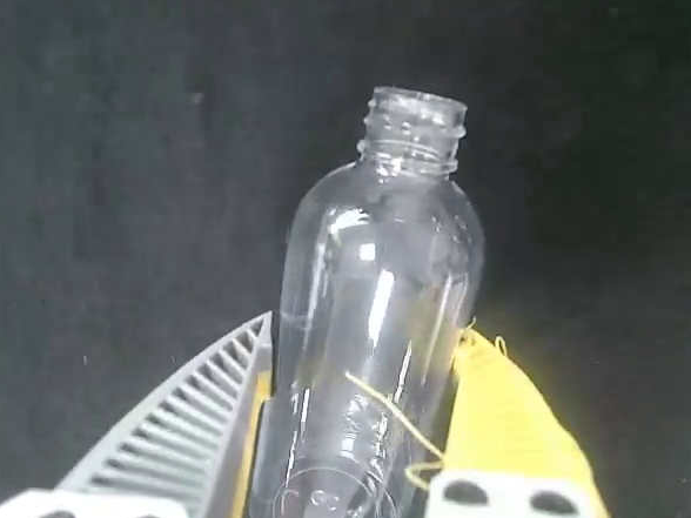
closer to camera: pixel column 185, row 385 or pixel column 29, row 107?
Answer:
Pixel column 185, row 385
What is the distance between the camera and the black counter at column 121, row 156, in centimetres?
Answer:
Approximately 13.5 cm
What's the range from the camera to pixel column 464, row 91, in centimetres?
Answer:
Approximately 12.2 cm
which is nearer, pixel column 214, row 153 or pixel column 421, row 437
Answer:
Pixel column 421, row 437
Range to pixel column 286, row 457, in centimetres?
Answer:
Approximately 11.6 cm
